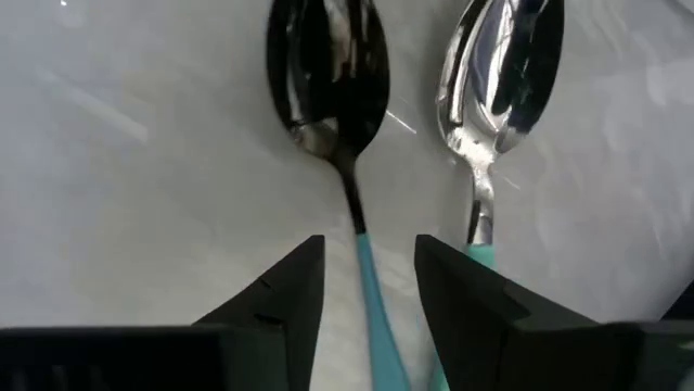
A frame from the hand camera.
Operator: If you cropped inward from the left edge of this photo, which would be cut off first, the dark-bowled spoon near (329,65) or the silver-bowled spoon near (501,65)?
Robot: the dark-bowled spoon
Operator: If the photo were cut vertically halfway between the silver-bowled spoon near (501,65) and the dark-bowled spoon near (329,65), would the dark-bowled spoon near (329,65) be on the right or left piece?
Robot: left
